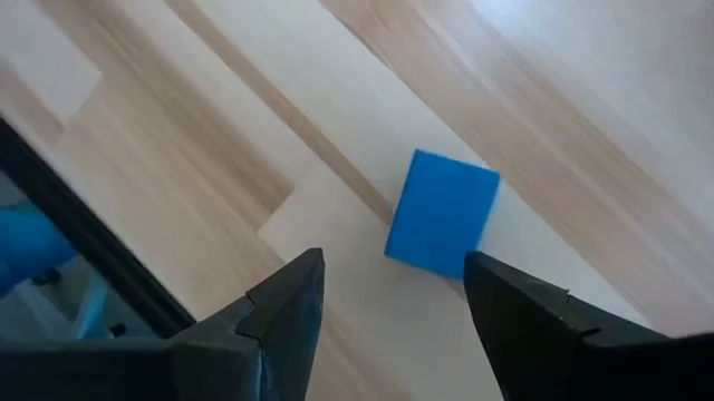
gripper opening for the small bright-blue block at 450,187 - 2.9 cm
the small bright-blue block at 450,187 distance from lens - 12.2 cm
